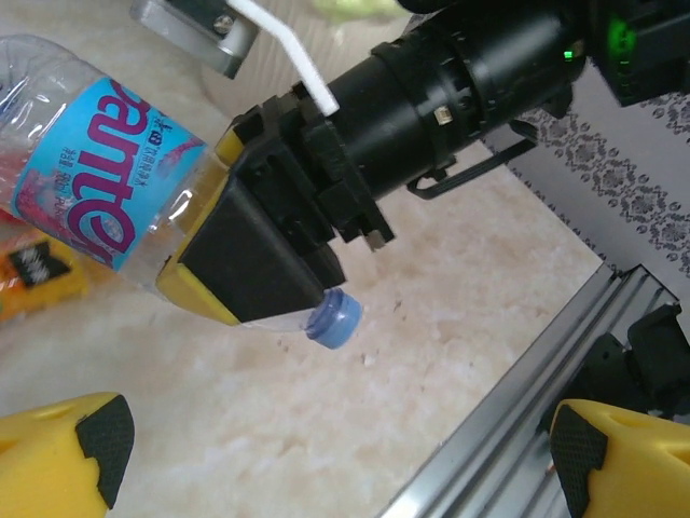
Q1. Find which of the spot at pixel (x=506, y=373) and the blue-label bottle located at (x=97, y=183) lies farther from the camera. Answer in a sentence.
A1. The spot at pixel (x=506, y=373) is further away.

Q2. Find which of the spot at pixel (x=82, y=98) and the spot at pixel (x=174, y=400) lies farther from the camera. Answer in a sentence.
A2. The spot at pixel (x=174, y=400) is further away.

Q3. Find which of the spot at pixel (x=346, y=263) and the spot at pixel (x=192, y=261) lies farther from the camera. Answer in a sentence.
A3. The spot at pixel (x=346, y=263) is further away.

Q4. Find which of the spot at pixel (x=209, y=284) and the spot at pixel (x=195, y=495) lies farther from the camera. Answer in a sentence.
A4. The spot at pixel (x=195, y=495) is further away.

